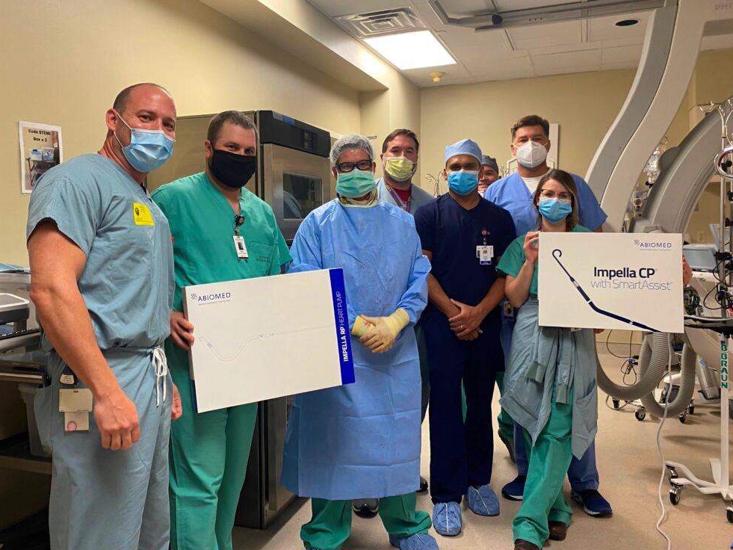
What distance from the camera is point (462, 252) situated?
2.36 metres

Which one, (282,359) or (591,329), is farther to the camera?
(591,329)

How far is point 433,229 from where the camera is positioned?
2390 mm

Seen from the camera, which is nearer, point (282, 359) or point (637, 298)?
point (282, 359)

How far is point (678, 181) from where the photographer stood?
2.68 metres

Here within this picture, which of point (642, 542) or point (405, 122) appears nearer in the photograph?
point (642, 542)

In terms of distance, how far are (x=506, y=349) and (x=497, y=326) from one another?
0.67 ft

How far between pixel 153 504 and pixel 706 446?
3291mm

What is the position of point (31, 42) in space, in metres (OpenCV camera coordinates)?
(-1.39, -0.97, 2.27)

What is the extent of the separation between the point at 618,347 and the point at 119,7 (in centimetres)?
539

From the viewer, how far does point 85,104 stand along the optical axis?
2.55 metres

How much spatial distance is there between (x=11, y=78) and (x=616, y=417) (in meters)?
4.03

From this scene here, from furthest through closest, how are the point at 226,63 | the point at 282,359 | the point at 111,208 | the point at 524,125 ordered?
the point at 226,63 > the point at 524,125 > the point at 282,359 > the point at 111,208

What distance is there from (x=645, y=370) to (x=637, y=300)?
4.60 ft

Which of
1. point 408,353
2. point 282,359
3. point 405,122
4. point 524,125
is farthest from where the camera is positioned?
point 405,122

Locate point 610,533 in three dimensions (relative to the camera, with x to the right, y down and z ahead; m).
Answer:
(1.05, 1.11, 2.35)

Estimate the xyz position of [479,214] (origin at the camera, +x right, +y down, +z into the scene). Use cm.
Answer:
(49, -26, 240)

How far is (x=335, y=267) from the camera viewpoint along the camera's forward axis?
78.1 inches

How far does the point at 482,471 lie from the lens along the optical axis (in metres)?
2.54

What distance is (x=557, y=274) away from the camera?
2095 mm

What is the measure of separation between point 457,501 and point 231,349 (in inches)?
52.9

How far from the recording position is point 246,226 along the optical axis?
5.98 ft

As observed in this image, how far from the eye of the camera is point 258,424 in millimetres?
2328
